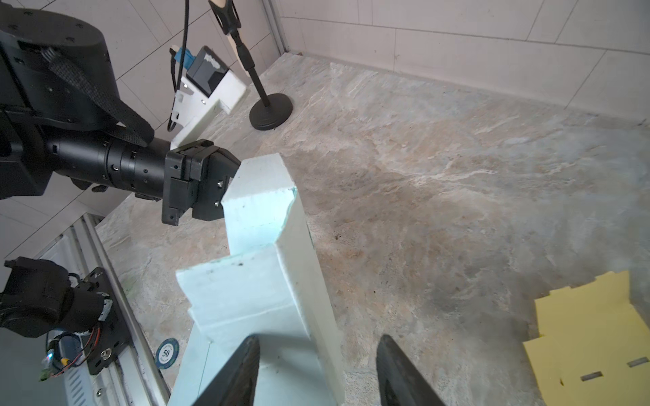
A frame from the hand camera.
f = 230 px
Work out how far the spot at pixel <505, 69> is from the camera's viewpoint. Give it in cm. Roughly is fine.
42 cm.
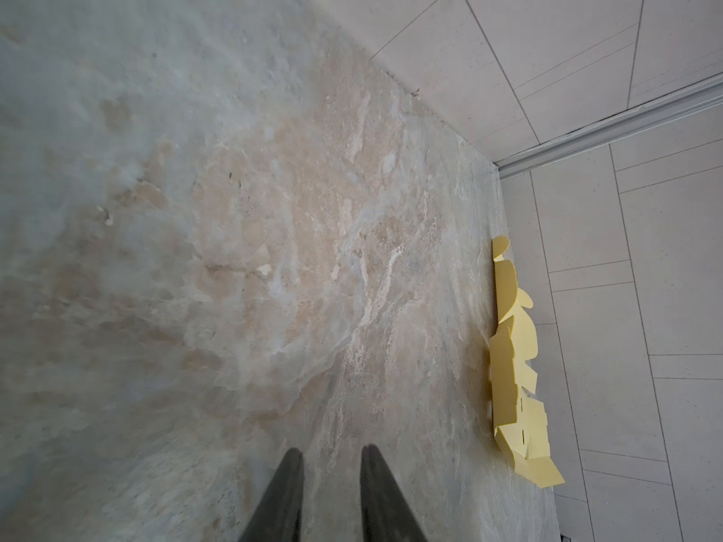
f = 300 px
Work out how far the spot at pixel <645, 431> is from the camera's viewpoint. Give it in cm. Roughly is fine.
59 cm.
